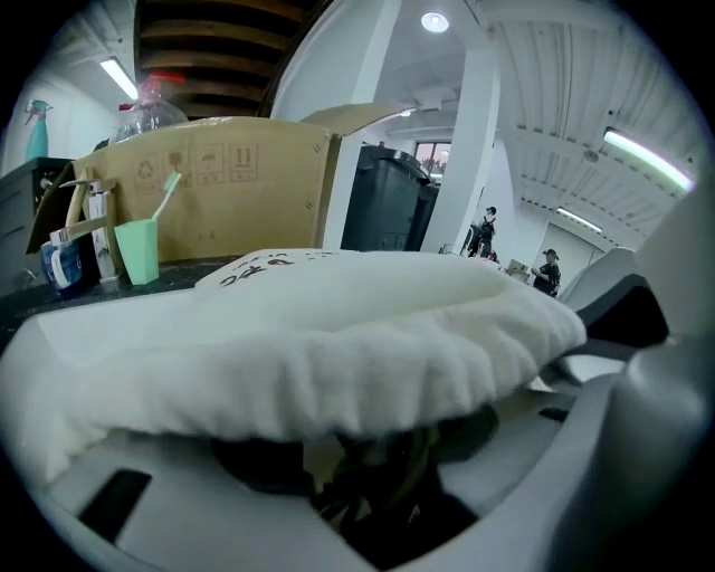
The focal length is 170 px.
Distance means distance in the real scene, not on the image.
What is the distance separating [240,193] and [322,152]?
0.181 metres

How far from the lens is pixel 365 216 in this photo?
85.4 cm

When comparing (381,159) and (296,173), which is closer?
(296,173)

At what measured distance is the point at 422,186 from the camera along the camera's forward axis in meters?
1.039

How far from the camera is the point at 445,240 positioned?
3.578 feet

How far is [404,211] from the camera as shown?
988 millimetres

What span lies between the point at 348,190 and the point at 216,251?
532 millimetres

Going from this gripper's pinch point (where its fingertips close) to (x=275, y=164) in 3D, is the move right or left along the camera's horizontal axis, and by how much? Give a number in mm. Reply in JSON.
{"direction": "left", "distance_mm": 159}

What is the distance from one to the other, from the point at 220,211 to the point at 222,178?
6.3 cm

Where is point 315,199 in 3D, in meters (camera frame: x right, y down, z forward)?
(-0.092, -0.199, 0.355)

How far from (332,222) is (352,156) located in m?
0.277

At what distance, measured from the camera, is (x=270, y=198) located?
0.296 metres

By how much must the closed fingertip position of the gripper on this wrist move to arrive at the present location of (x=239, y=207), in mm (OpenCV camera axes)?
(-232, -206, 161)

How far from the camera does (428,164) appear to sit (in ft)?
16.563

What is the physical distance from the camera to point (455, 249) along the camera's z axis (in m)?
1.094

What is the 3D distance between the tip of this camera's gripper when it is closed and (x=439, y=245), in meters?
1.228

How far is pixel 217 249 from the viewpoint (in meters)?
0.292

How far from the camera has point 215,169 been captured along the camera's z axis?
0.668 ft

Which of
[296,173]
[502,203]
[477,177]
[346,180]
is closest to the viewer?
[296,173]

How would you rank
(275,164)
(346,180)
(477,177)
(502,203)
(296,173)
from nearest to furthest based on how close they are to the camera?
(275,164) < (296,173) < (346,180) < (477,177) < (502,203)

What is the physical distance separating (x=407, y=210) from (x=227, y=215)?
100.0cm

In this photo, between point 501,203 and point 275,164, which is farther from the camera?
point 501,203

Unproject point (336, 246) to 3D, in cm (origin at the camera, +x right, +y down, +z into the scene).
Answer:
(-8.6, -18.0, 74.1)

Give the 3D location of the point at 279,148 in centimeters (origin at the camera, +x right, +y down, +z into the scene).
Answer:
(-14.0, -25.5, 24.3)

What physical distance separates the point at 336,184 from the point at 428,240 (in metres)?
0.854

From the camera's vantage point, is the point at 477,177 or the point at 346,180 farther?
the point at 477,177
